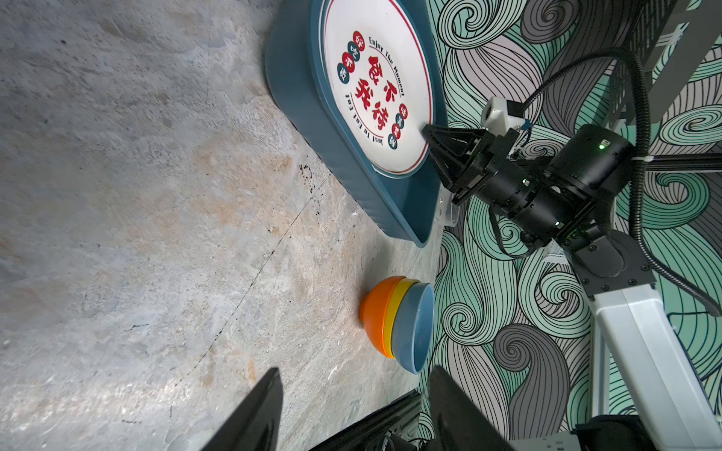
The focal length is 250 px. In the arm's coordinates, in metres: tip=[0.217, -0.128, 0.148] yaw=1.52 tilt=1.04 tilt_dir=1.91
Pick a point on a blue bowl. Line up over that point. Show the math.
Blue bowl: pixel (412, 329)
Spot straight below the gripper: (170, 298)
Gap right in the picture ≈ 0.220 m
Gap up in the picture ≈ -0.092 m
Picture right, in the arm's axes = (cos(yaw), sin(yaw)) = (cos(1.52), sin(1.52)) = (0.051, 0.999)
Picture up, in the arm's axes = (-sin(yaw), cos(yaw)) = (-0.999, 0.051)
Move = gap right × picture right + gap up × picture up = 0.220 × (0.051, 0.999) + (-0.092) × (-0.999, 0.051) = (0.103, 0.215) m
New position = tip + move = (0.217, -0.128) + (0.103, 0.215) = (0.320, 0.087) m
Distance to move = √(0.103² + 0.215²) = 0.238 m
Already lined up (within 0.02 m)? 0.238 ≥ 0.02, so no
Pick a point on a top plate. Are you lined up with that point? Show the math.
Top plate: pixel (377, 71)
Spot straight below the gripper: (170, 298)
Gap right in the picture ≈ 0.219 m
Gap up in the picture ≈ 0.204 m
Picture right, in the arm's axes = (cos(yaw), sin(yaw)) = (cos(1.52), sin(1.52)) = (0.051, 0.999)
Picture up, in the arm's axes = (-sin(yaw), cos(yaw)) = (-0.999, 0.051)
Move = gap right × picture right + gap up × picture up = 0.219 × (0.051, 0.999) + 0.204 × (-0.999, 0.051) = (-0.193, 0.229) m
New position = tip + move = (0.217, -0.128) + (-0.193, 0.229) = (0.024, 0.101) m
Distance to move = √((-0.193)² + 0.229²) = 0.299 m
Lined up (within 0.02 m)? 0.299 ≥ 0.02, so no
